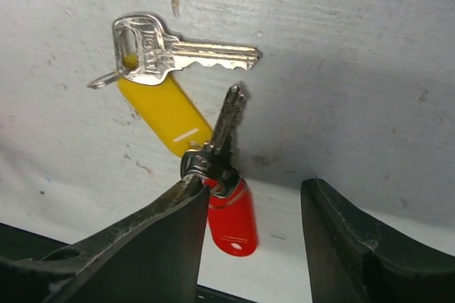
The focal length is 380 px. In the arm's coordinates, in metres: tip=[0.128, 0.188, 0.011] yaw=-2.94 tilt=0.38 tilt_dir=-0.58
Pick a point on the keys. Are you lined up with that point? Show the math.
Keys: at (163, 111)
Going straight down, the gripper lands at: (257, 168)
Gap right in the image ≈ -0.037 m
Gap up in the image ≈ 0.022 m
Image right, in the arm's axes = (cos(yaw), sin(yaw)) = (cos(-2.94), sin(-2.94)) = (-0.980, -0.200)
Image up, in the arm's axes = (-sin(yaw), cos(yaw)) = (0.200, -0.980)
Move = gap right * image right + gap up * image up = -0.037 * (-0.980, -0.200) + 0.022 * (0.200, -0.980) = (0.041, -0.014) m
Target = tip + move = (0.128, 0.188) + (0.041, -0.014) = (0.169, 0.174) m
Distance to move = sqrt(0.041^2 + (-0.014)^2) = 0.043 m
Lined up (within 0.02 m)? 0.043 >= 0.02, so no
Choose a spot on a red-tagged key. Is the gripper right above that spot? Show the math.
Red-tagged key: at (231, 221)
Going straight down, the gripper lands at: (257, 168)
Gap right in the image ≈ -0.010 m
Gap up in the image ≈ -0.028 m
Image right, in the arm's axes = (cos(yaw), sin(yaw)) = (cos(-2.94), sin(-2.94)) = (-0.980, -0.200)
Image up, in the arm's axes = (-sin(yaw), cos(yaw)) = (0.200, -0.980)
Move = gap right * image right + gap up * image up = -0.010 * (-0.980, -0.200) + (-0.028) * (0.200, -0.980) = (0.004, 0.029) m
Target = tip + move = (0.128, 0.188) + (0.004, 0.029) = (0.132, 0.217) m
Distance to move = sqrt(0.004^2 + 0.029^2) = 0.029 m
Lined up (within 0.02 m)? 0.029 >= 0.02, so no
